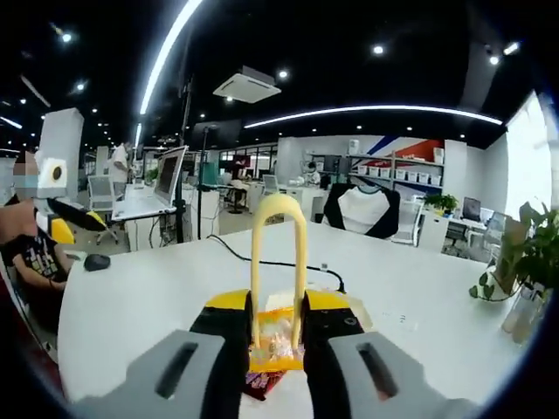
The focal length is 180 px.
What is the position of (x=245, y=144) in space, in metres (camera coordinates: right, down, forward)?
(-1.010, -2.072, 5.668)

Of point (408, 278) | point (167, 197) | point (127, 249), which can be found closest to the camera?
point (408, 278)

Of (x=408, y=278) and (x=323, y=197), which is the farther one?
(x=323, y=197)

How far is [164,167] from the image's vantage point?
0.759 meters

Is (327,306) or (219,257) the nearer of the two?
(327,306)

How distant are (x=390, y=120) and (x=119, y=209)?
543.1cm

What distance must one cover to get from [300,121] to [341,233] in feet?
16.944

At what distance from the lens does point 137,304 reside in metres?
0.260

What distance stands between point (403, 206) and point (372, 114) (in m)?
3.324

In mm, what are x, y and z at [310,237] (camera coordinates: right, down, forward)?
(153, 135, 821)

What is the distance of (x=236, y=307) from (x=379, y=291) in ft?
1.516

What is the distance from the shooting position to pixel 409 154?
12.279 feet

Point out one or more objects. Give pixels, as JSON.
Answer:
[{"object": "packet", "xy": [275, 342]}]

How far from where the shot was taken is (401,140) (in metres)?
3.880

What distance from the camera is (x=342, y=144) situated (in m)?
5.065

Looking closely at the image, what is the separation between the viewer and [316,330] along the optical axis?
6.4cm

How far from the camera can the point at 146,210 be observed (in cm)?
56.6

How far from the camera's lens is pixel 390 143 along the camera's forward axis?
13.539ft
